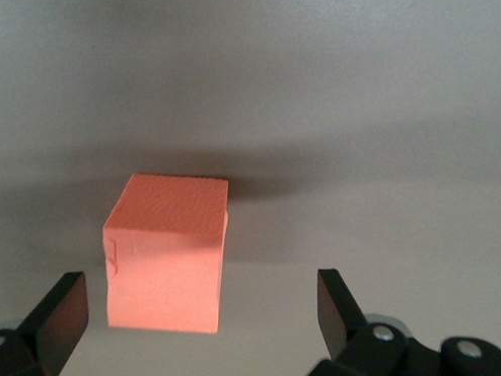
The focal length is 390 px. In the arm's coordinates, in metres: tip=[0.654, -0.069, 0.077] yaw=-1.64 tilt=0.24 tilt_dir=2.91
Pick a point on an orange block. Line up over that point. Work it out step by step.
Orange block: pixel (163, 231)
Spot straight below the gripper: (211, 213)
Gap right in the picture ~ -0.024 m
Gap up in the picture ~ -0.004 m
Picture right, in the arm's axes = (cos(yaw), sin(yaw)) = (cos(-1.64), sin(-1.64)) = (-0.069, -0.998)
Picture up, in the arm's axes = (-sin(yaw), cos(yaw)) = (0.998, -0.069)
Move = gap right * picture right + gap up * picture up = -0.024 * (-0.069, -0.998) + (-0.004) * (0.998, -0.069) = (-0.002, 0.024) m
Target = tip + move = (0.654, -0.069) + (-0.002, 0.024) = (0.652, -0.045) m
Length of the move = sqrt((-0.002)**2 + 0.024**2) = 0.024 m
Lined up before moving (within 0.02 m)? 0.024 >= 0.02, so no
